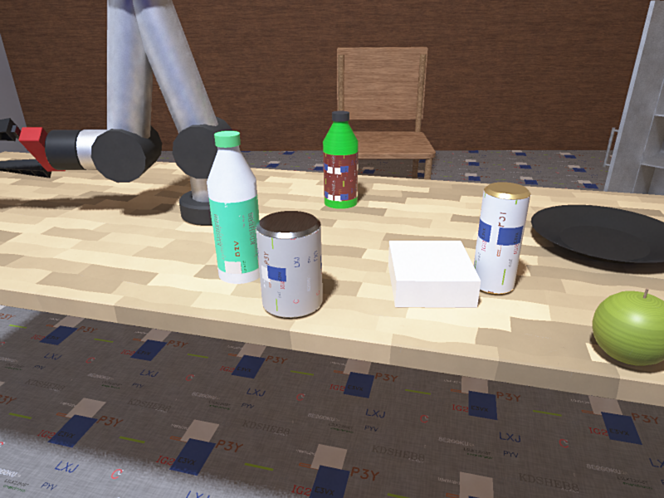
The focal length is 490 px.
How much distance separates the camera from the box at 432,275 in centimeters? Digits only. 58.3
I need the actual distance from the plate at 602,232 to the can at 290,263, not the on-screen one. [centimeters] Digits only. 53.5
The bottle at 233,211 nearer to the lens than the plate at 602,232? Yes.
Which is nearer to the camera, would you say: the spot at pixel 507,205 or the spot at pixel 59,322? spot at pixel 507,205
Can you measure the box at 432,275 to the spot at pixel 7,167 in centimeters? Digits only. 75.5
The spot at pixel 383,119 and the bottle at 233,211: distance in centimeters? Digits only. 192.3
I want to know how far the spot at pixel 383,119 is from the camera. [centimeters] Digits only. 239.0
how much further is the spot at pixel 7,167 than the spot at pixel 478,271 from the cam
[centimeters] Digits only. 23.3
